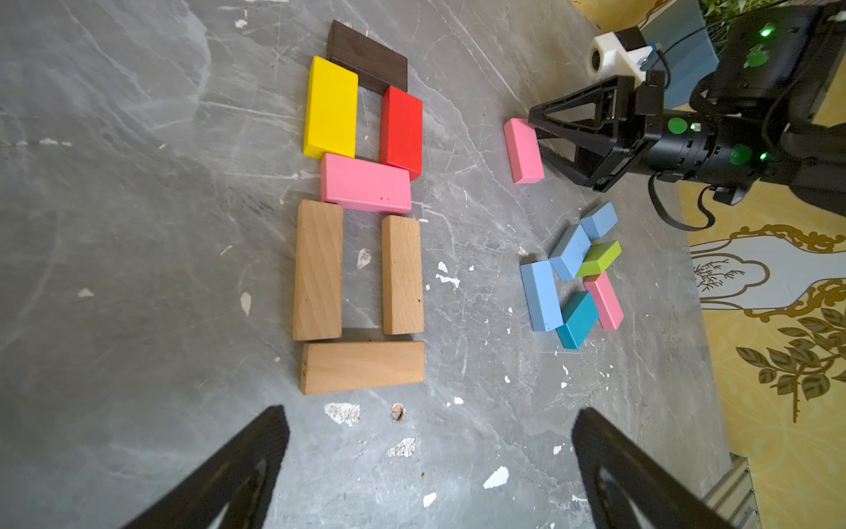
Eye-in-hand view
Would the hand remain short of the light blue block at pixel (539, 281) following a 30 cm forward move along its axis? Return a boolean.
False
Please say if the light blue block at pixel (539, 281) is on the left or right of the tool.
Right
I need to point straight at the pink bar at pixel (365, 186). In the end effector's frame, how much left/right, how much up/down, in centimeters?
3.9 cm left and 3.8 cm up
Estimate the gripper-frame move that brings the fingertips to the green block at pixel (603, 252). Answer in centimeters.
19.4 cm right, 5.5 cm down and 22.6 cm forward
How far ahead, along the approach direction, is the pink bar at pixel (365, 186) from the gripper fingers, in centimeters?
Around 12.9 cm
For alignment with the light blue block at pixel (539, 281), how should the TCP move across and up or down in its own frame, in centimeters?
10.6 cm right and 5.7 cm down
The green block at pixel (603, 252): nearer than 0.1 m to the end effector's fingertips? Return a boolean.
False
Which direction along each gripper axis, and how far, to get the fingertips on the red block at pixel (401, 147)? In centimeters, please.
1.8 cm left, 5.6 cm up and 16.3 cm forward
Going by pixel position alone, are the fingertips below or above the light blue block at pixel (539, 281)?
Below
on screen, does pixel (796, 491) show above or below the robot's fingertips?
Below
